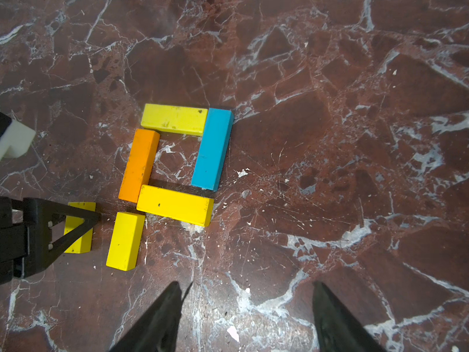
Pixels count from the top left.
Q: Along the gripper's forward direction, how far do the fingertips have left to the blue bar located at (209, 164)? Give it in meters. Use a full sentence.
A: The forward offset of the blue bar located at (209, 164) from the gripper's fingertips along the tool axis is 0.149 m.
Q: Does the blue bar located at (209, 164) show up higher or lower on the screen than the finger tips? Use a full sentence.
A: The blue bar located at (209, 164) is higher in the frame.
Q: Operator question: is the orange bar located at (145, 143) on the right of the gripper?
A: Nope
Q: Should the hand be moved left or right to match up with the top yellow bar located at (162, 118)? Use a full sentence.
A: In this image, the top yellow bar located at (162, 118) sits on the gripper's left.
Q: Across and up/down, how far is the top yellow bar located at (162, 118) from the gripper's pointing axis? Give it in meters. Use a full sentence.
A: The sideways and vertical offset from the gripper's axis to the top yellow bar located at (162, 118) is 0.107 m left and 0.037 m up.
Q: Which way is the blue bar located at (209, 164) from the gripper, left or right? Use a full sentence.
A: Measured against the claw, the blue bar located at (209, 164) lies left.
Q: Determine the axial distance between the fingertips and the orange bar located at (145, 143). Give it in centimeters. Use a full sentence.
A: In the gripper's forward direction, the gap from the tips to the orange bar located at (145, 143) measures 18.1 cm.
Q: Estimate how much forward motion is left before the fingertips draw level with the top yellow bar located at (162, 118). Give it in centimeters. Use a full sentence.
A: Along the tool axis, the top yellow bar located at (162, 118) sits beyond the tool tip by 19.4 cm.
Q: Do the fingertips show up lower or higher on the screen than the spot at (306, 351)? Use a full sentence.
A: The fingertips are higher in the image.
